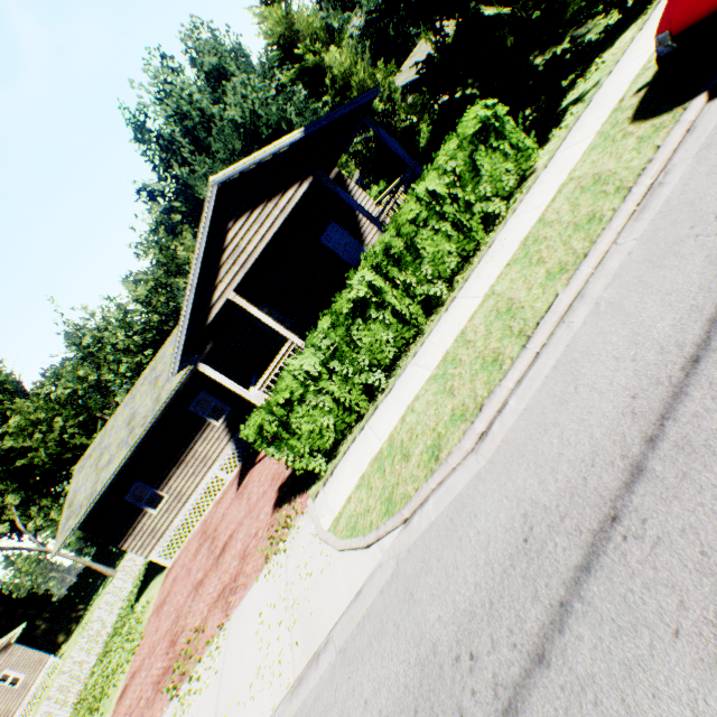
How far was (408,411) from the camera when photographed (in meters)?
6.74

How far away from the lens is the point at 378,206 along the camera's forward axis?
17391 mm

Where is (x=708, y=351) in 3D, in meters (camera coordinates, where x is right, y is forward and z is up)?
(3.09, 3.17, 0.06)

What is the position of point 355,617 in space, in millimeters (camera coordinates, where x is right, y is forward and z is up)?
(-37, 4789, -3465)

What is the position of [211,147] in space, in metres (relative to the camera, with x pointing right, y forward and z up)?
(-19.42, 47.25, 27.83)

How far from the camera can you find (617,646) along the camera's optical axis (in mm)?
2508

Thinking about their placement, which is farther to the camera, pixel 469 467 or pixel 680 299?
pixel 469 467

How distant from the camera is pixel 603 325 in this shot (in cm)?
431

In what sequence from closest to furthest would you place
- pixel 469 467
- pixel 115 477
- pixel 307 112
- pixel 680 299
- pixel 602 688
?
pixel 602 688 → pixel 680 299 → pixel 469 467 → pixel 115 477 → pixel 307 112

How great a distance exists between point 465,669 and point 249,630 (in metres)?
5.39

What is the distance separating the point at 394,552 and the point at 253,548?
610cm

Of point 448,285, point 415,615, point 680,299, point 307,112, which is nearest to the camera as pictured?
point 680,299

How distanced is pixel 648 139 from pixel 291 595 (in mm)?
9556

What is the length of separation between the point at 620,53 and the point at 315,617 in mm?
13514

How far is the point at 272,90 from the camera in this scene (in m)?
42.8

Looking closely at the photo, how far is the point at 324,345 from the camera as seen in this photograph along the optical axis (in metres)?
8.13

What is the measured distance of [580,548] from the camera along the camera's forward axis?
3.07 metres

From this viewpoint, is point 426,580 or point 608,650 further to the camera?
point 426,580

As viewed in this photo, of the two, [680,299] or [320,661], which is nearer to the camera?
[680,299]

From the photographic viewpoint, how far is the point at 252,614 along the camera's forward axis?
723cm

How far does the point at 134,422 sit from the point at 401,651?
16581mm

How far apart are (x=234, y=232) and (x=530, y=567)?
1158cm

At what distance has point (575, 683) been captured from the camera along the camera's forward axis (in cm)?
258
